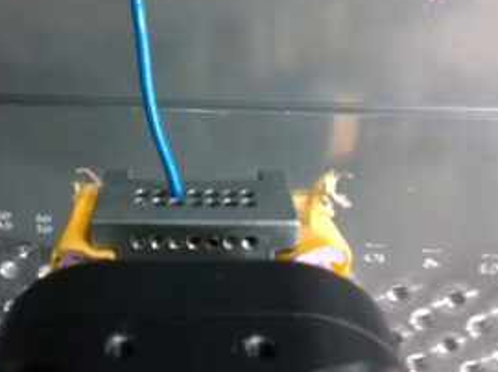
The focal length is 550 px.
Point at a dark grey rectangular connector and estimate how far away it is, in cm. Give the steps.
Pixel: (233, 218)
Edges: (94, 215), (294, 215)
Apparent span = 294 - 94 = 200 px
Physical span ~ 4.3 cm
Distance from the camera = focal length * physical span / apparent span = 550 * 4.3 / 200 = 11.8 cm
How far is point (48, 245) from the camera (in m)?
0.249
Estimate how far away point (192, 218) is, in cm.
11.6
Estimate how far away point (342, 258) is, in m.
0.122
